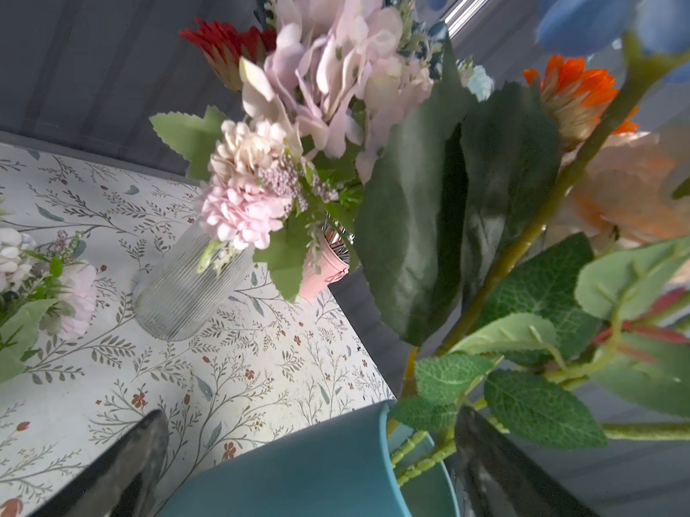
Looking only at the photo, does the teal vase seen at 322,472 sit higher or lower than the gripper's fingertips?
lower

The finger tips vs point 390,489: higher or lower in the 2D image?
higher

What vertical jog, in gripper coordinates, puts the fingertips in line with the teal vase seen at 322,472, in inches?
3.0 in down

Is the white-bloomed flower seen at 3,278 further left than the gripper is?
yep

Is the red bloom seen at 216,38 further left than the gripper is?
yep

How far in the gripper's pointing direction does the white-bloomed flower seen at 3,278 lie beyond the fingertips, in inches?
3.9 in

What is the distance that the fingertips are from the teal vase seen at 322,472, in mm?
82 mm

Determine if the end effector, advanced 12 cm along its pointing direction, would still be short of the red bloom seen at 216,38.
yep

